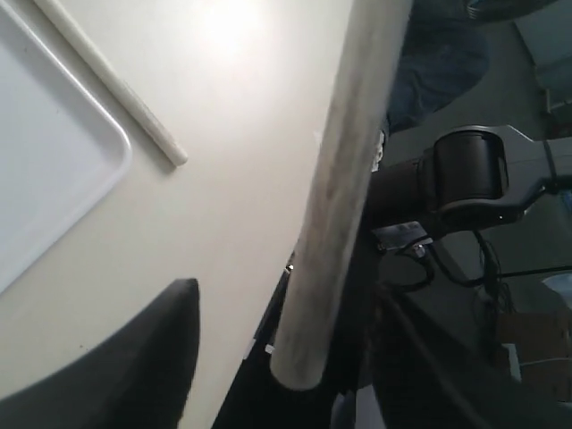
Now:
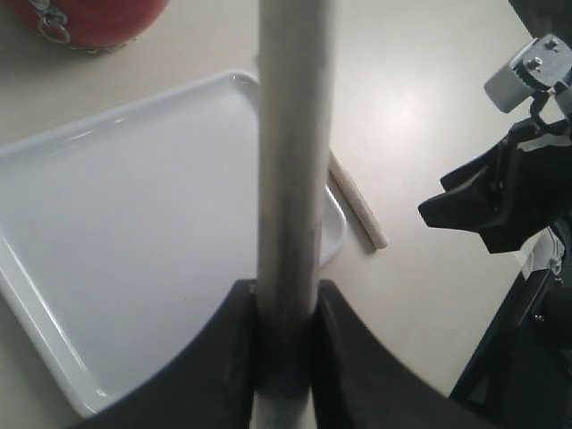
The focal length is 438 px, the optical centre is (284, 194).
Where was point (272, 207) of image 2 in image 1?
moved
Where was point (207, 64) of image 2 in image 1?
out of view
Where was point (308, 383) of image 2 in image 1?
on the gripper
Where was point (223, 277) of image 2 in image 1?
out of view
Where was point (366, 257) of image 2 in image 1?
[164, 176]
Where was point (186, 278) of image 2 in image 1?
out of view
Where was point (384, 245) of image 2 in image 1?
[183, 160]
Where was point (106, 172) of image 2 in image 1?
out of view
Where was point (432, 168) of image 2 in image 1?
[232, 65]
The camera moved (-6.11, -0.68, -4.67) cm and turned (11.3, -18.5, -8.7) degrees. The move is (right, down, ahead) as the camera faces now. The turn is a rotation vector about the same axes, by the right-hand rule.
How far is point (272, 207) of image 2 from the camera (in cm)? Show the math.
Same point in image 1: it moved, so can't triangulate
Estimated depth ≈ 8.4 cm
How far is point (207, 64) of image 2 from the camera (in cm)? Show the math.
Same point in image 1: out of view, so can't triangulate
Estimated depth ≈ 40.3 cm
